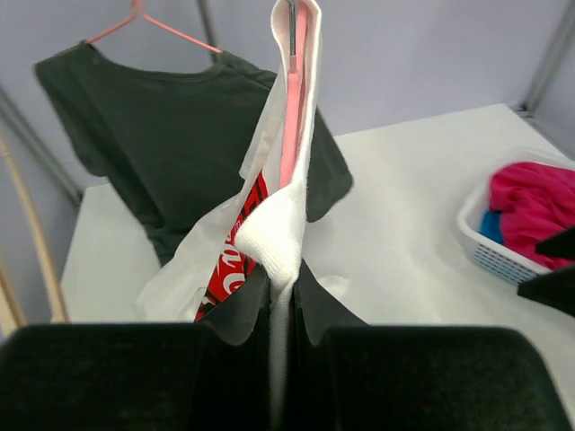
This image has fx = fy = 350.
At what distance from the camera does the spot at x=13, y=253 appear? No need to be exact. Around 62 centimeters
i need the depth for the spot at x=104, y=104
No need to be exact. Around 49 centimeters
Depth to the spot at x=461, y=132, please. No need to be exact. Around 86 centimeters
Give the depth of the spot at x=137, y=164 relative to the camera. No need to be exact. Around 58 centimeters
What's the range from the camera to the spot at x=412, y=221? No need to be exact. Around 69 centimeters
